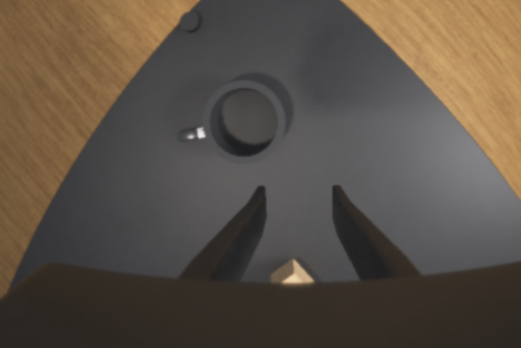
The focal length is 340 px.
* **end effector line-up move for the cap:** 5.2 inches left, 5.6 inches up
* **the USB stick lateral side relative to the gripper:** left
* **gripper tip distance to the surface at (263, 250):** 11.1 inches
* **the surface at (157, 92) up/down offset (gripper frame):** 2.2 inches up
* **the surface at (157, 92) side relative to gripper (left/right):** left
